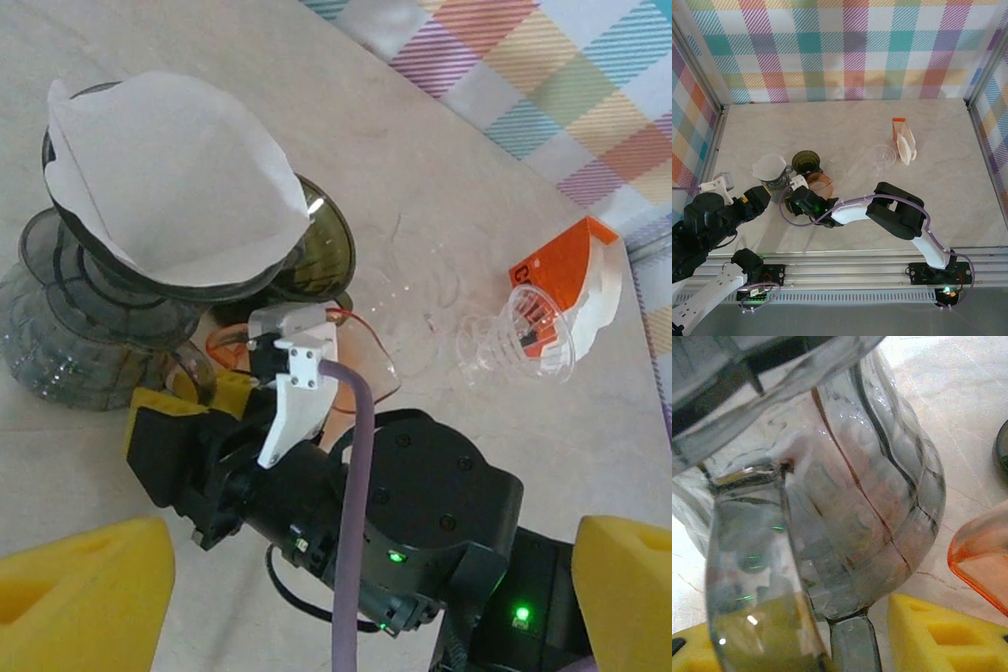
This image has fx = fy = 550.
Taken left-right from the claw, the dark dripper at (69, 259) is located 145 mm left.
Seen from the camera, the dark dripper at (69, 259) lies at a depth of 264 mm.
